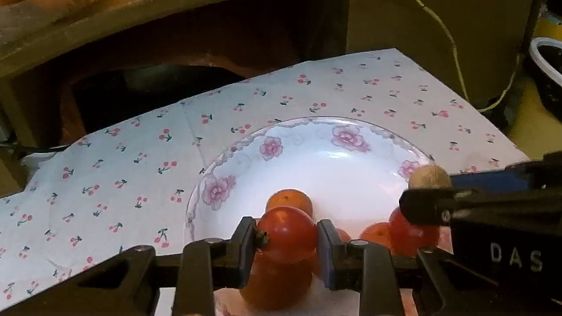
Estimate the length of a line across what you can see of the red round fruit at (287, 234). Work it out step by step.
Real size ≈ 2.6 cm
Edges: (287, 206), (287, 263)
Apparent size = 263 - 206 = 57 px
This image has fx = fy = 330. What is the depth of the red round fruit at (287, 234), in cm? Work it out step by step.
Distance from the camera = focal length * real size / apparent size = 330 * 2.6 / 57 = 15.1 cm
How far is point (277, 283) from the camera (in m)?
0.165
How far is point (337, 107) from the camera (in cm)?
32.2
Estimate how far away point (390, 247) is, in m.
0.181
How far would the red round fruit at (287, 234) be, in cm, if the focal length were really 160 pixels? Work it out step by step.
Distance from the camera = focal length * real size / apparent size = 160 * 2.6 / 57 = 7.3 cm
